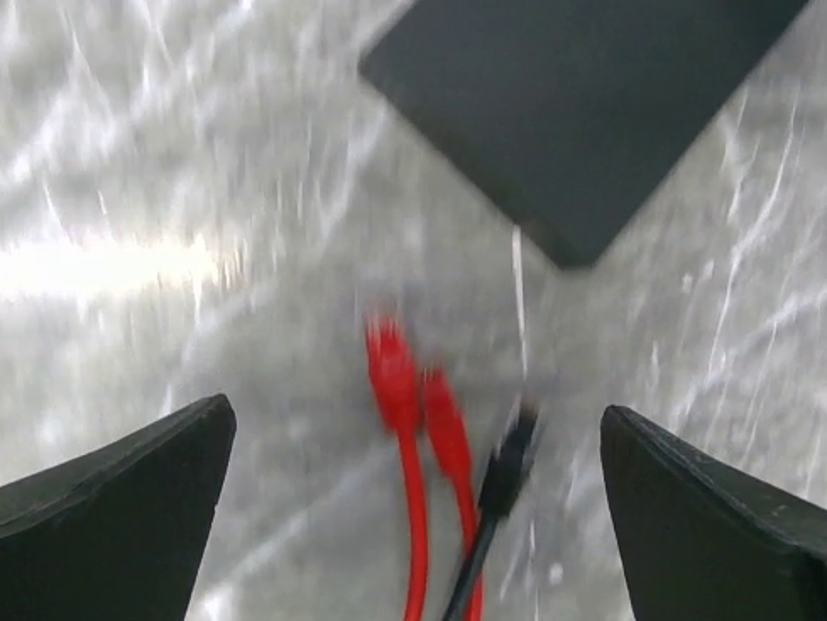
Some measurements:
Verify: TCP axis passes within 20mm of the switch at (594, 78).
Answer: no
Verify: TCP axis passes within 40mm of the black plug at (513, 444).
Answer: no
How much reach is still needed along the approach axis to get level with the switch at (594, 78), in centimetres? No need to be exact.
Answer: approximately 12cm
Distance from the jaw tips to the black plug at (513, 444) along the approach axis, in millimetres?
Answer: approximately 34mm
